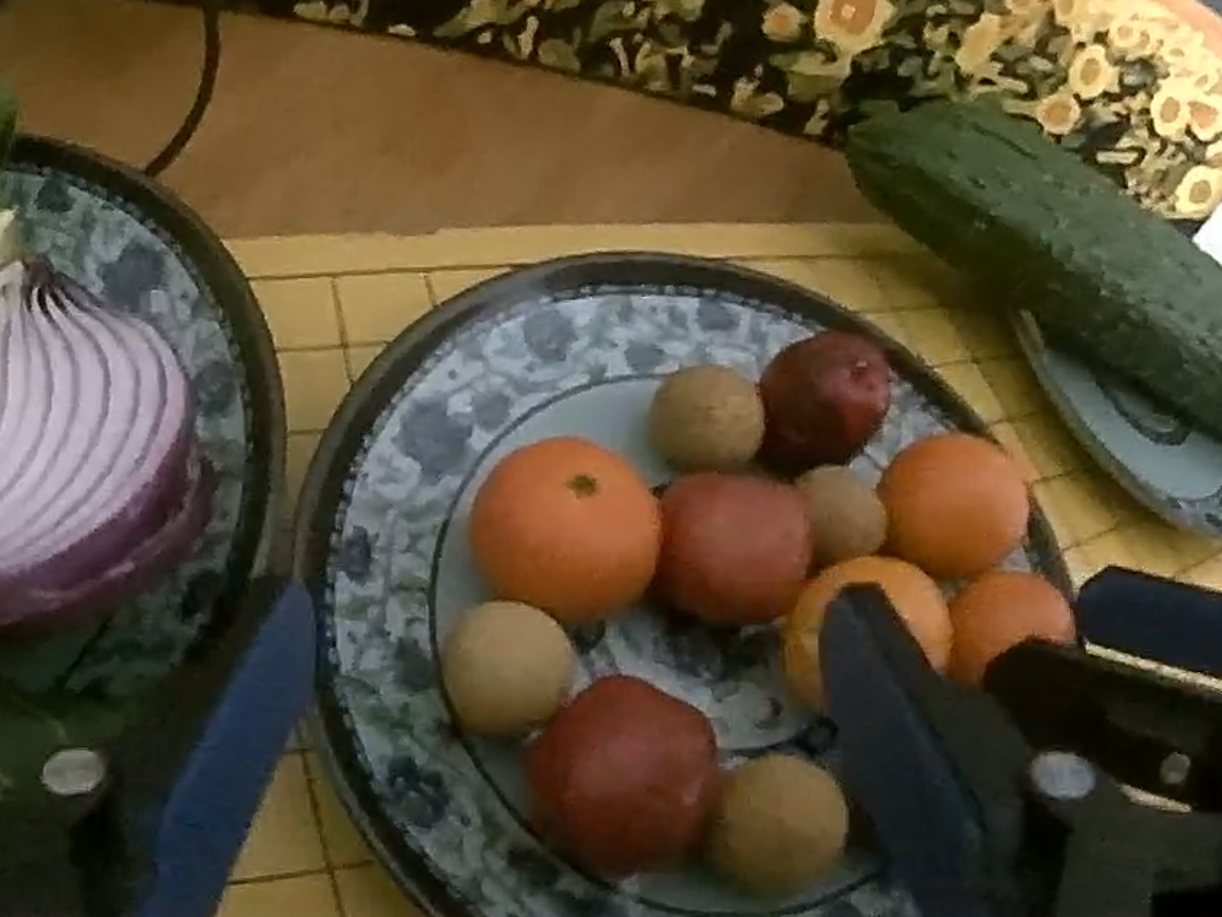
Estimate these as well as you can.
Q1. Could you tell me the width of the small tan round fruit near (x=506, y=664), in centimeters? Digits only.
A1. 2

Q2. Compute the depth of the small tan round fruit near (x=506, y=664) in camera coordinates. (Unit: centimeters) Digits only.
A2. 14

